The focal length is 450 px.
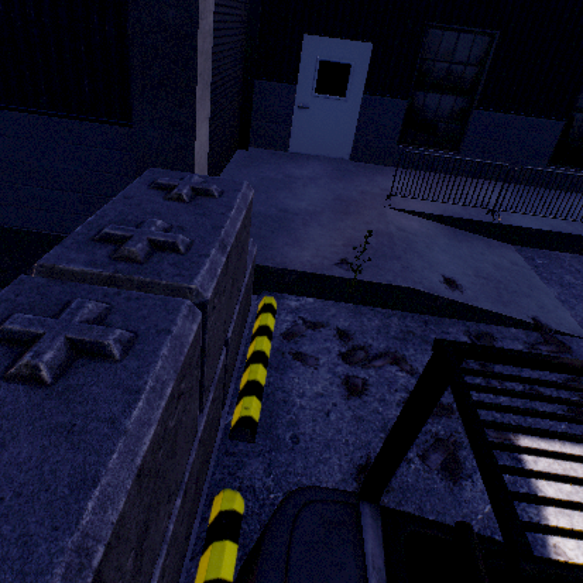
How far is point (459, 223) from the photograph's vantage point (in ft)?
28.1

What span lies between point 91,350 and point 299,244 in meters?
4.94

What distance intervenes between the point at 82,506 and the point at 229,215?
231 centimetres

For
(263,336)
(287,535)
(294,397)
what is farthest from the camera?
(263,336)

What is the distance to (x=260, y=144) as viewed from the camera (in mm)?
10981

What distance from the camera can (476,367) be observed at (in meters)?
5.26

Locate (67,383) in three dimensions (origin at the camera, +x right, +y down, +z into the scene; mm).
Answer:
(-841, 343, 1642)

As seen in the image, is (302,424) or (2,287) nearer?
(302,424)

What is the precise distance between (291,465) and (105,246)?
232 centimetres

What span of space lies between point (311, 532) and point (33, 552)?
1.25 meters

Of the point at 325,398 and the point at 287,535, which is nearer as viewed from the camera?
the point at 287,535

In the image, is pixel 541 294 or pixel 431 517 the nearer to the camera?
pixel 431 517

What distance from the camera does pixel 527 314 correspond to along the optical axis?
6.25 meters

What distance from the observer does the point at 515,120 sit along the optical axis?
10.4 m

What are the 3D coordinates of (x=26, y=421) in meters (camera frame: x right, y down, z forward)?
(-0.90, 0.44, 1.47)

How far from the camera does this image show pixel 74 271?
234cm

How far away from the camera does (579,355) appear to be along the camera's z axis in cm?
579

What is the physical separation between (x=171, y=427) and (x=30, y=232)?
5078 mm

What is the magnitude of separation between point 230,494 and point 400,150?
951cm

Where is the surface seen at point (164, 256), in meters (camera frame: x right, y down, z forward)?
(-0.74, -0.20, 2.59)

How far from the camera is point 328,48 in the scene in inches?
393

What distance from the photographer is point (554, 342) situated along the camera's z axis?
19.6 ft

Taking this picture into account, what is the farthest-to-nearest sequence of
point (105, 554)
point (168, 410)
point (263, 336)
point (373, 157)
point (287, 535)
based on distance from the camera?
1. point (373, 157)
2. point (263, 336)
3. point (287, 535)
4. point (168, 410)
5. point (105, 554)
